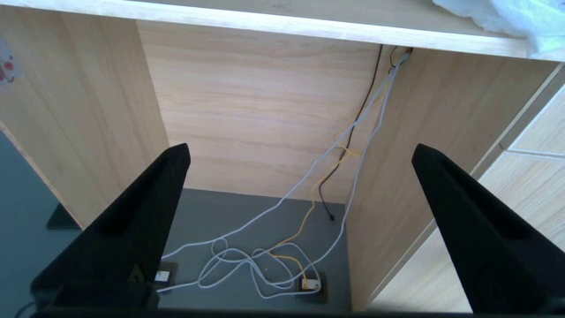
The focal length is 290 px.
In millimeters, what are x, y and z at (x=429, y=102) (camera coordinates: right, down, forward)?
(328, -146, 678)

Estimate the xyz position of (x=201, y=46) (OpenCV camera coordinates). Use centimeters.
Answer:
(-23.1, -35.0, 87.6)

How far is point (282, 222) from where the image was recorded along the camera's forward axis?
128.6 cm

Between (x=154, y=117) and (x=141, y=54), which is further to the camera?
(x=154, y=117)

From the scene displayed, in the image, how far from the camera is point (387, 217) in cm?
84.9

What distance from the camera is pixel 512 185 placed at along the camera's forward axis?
0.48 m

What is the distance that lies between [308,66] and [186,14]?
0.62 metres

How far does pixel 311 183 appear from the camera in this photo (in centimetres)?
127.5

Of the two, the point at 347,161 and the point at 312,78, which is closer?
the point at 312,78

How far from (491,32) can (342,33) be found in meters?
0.16

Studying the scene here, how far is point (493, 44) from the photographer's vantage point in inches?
12.54

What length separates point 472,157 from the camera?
20.15 inches

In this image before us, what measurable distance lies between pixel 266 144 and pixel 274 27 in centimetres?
81.7

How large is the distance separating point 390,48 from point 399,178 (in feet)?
1.18

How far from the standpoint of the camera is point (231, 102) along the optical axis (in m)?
1.01

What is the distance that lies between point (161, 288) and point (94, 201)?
50.0 centimetres

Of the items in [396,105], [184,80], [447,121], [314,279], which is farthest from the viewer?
[314,279]

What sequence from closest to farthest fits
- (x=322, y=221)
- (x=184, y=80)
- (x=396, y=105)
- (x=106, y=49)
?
(x=106, y=49)
(x=396, y=105)
(x=184, y=80)
(x=322, y=221)

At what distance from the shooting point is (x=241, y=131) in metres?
1.10

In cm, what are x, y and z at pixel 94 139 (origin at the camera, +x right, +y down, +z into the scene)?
(-45.1, -6.9, 73.6)

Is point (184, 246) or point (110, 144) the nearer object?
point (110, 144)

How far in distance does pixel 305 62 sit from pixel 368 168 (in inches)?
16.58

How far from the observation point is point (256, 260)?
118.4cm
